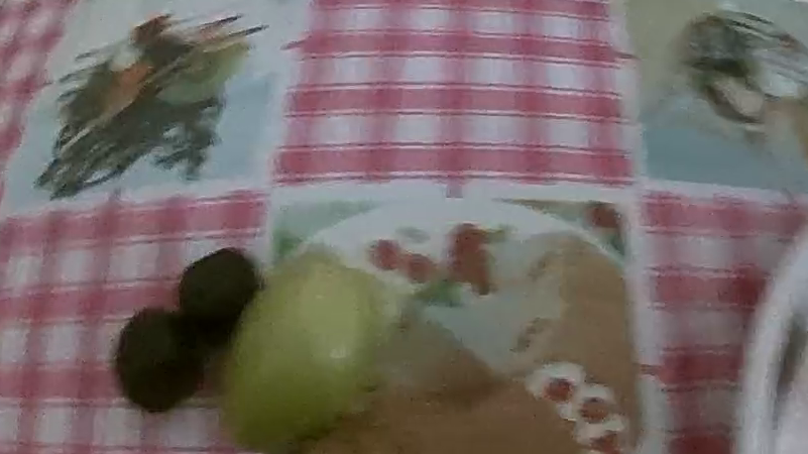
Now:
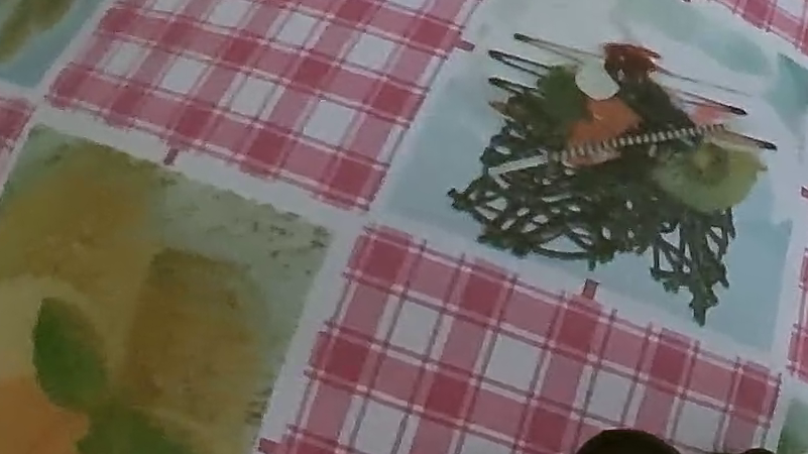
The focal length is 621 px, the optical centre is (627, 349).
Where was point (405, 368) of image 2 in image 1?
[19, 298]
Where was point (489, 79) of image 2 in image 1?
[60, 95]
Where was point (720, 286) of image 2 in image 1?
[209, 147]
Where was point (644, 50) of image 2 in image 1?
[159, 18]
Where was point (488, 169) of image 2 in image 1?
[58, 152]
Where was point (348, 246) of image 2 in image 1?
out of view
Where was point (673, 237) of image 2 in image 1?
[174, 131]
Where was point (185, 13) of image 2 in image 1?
out of view
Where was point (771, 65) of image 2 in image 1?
out of view
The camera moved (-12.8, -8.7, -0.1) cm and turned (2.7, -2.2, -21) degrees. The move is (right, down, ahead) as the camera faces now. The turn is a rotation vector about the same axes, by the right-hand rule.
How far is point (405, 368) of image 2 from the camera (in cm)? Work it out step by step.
Match in image 1: (19, 298)
Lens distortion: too large to triangulate
Estimated depth: about 14.2 cm
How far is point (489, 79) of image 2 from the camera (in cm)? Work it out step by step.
Match in image 1: (60, 95)
Lens distortion: too large to triangulate
Estimated depth: about 16.3 cm
